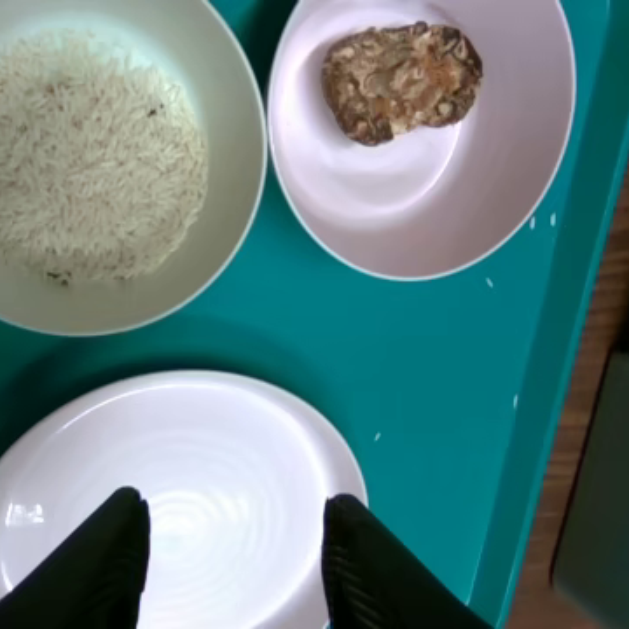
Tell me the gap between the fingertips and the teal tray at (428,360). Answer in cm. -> 21.2 cm
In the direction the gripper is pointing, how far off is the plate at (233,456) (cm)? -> 14.1 cm
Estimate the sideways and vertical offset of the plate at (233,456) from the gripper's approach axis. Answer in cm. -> Left: 0.1 cm, down: 10.6 cm
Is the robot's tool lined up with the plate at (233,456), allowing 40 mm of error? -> No
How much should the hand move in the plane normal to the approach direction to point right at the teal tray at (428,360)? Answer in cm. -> Right: 9.6 cm, down: 7.2 cm
